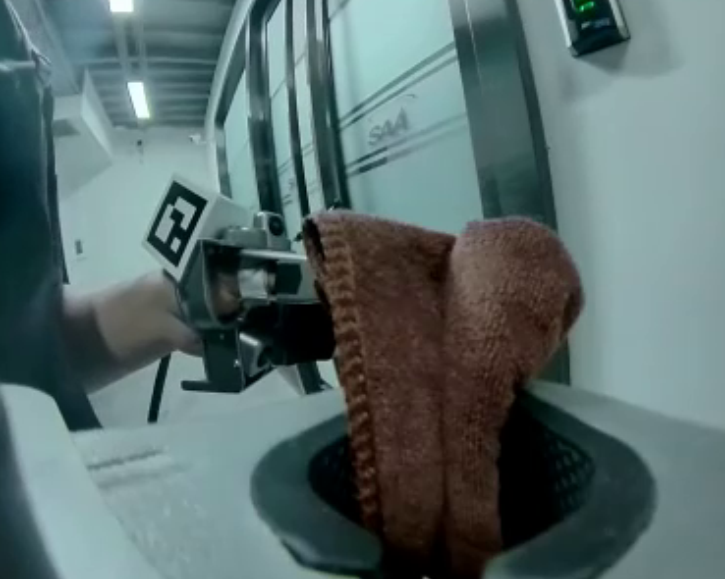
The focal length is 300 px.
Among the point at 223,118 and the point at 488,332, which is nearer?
the point at 488,332

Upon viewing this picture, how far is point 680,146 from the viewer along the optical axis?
0.653 feet

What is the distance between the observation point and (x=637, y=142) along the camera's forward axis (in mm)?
246

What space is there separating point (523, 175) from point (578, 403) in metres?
0.423

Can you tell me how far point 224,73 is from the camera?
2.485 metres

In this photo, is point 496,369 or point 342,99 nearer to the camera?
point 496,369

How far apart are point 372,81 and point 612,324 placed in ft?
2.970

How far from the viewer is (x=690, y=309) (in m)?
0.249

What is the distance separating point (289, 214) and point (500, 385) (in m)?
1.783

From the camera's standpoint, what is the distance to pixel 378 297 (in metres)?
0.077

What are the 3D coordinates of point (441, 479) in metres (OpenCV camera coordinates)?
(0.017, 0.051, 0.074)

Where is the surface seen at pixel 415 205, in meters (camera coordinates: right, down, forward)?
(0.137, -0.226, 0.774)

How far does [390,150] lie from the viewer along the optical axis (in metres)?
0.802

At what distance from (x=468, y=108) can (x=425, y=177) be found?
0.730ft

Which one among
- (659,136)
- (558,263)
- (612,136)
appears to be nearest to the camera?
(558,263)

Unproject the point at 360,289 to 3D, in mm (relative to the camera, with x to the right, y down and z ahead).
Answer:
(-1, 0, 76)

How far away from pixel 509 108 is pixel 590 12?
0.632ft

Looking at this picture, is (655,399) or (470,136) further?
(470,136)

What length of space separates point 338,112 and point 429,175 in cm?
54.0

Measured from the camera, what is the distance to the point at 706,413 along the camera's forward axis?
25.4cm

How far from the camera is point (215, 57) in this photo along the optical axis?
311.9cm

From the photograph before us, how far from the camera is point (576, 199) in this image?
352 mm

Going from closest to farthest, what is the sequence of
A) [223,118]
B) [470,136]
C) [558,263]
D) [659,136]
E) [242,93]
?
[558,263] < [659,136] < [470,136] < [242,93] < [223,118]
